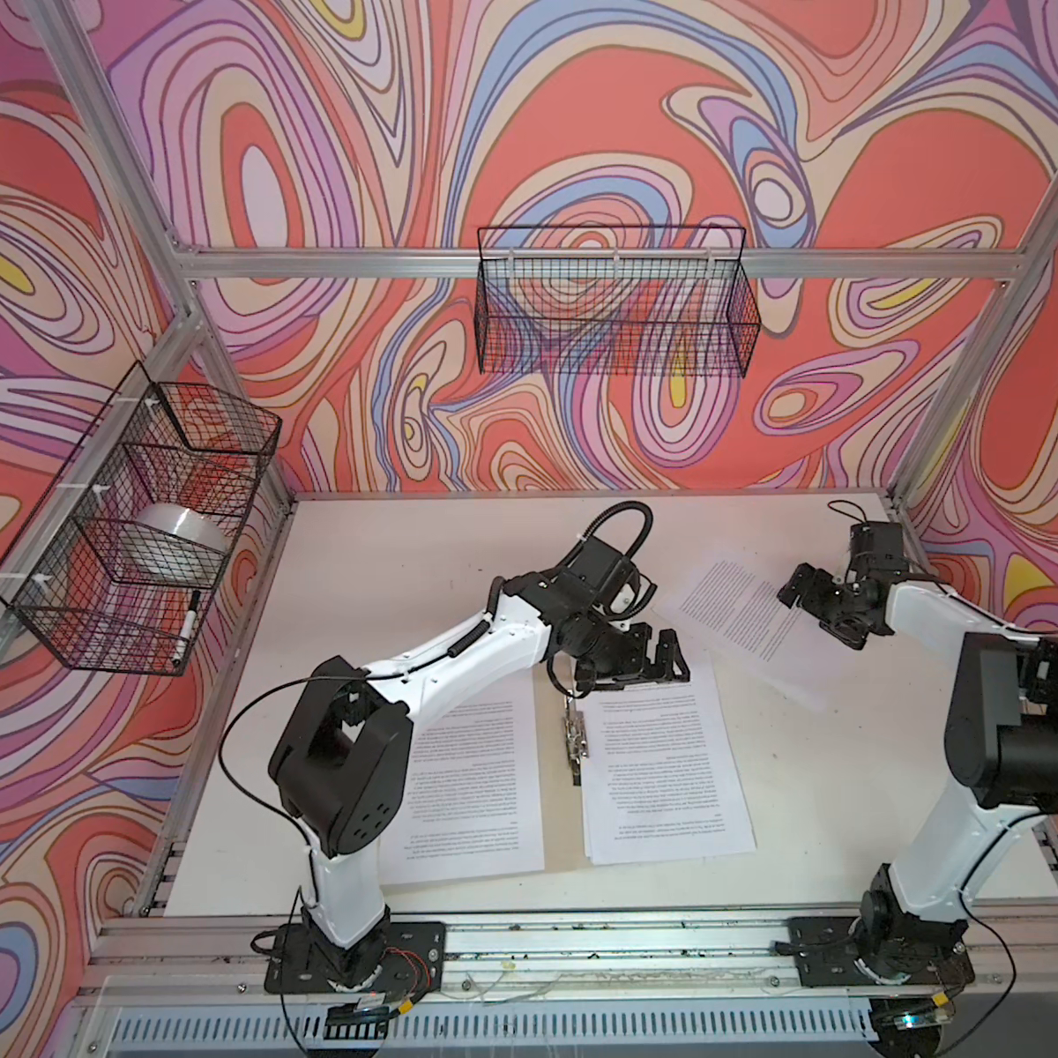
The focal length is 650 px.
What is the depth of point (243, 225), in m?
0.889
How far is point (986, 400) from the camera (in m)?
1.045
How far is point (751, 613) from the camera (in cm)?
106.8
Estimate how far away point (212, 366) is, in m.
1.022
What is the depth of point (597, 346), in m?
1.052
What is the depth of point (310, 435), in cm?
116.3
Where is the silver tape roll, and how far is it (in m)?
(170, 543), 0.711 m
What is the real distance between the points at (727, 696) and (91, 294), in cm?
97.9
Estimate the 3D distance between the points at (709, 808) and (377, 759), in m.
0.556
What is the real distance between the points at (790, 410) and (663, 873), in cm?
79.0
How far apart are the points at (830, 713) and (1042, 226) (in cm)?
73.4
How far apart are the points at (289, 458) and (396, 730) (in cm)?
89.5
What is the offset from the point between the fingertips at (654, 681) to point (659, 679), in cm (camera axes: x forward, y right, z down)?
-9.7, -0.8, -2.1
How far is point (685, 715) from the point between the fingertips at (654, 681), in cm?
13.6
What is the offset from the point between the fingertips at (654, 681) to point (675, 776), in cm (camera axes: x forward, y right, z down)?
5.0, 3.6, 14.1
